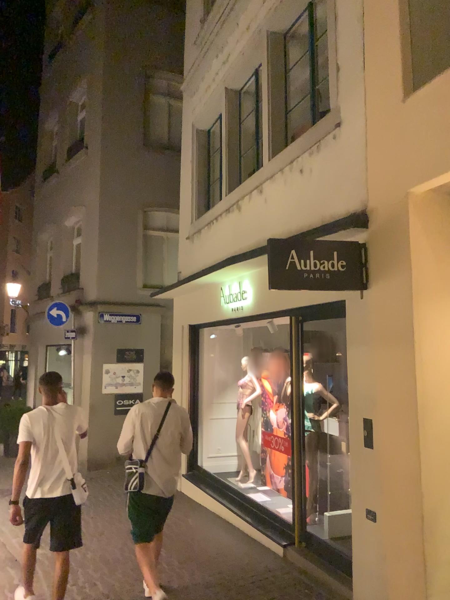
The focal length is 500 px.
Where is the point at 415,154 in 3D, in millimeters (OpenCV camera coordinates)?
(1230, -895, 3223)

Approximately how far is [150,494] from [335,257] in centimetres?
228

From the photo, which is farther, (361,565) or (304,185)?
(304,185)

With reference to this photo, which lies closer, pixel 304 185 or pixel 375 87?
pixel 375 87

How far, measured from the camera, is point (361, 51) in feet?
12.9

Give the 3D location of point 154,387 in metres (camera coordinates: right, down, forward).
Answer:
(-0.56, 0.75, 4.02)

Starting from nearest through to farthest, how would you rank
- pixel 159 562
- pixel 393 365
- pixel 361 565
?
pixel 393 365 → pixel 361 565 → pixel 159 562

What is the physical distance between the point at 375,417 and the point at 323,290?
97 cm

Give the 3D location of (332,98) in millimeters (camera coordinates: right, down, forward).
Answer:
(908, -1628, 4172)

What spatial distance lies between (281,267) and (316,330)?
1452 mm

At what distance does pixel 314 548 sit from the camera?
4633mm

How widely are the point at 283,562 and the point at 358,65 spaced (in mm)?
4295

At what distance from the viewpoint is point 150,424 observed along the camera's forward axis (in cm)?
387

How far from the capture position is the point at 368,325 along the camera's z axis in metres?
3.65

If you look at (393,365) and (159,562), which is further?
(159,562)

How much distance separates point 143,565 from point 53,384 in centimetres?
146

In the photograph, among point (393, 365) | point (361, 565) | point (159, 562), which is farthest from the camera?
point (159, 562)

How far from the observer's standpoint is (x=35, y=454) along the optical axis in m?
3.64

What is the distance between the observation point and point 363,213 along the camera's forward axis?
3770mm

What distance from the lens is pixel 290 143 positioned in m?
4.77

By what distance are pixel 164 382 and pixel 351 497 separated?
5.42 ft

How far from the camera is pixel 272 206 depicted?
4.86 meters

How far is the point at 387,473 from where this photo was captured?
336 cm
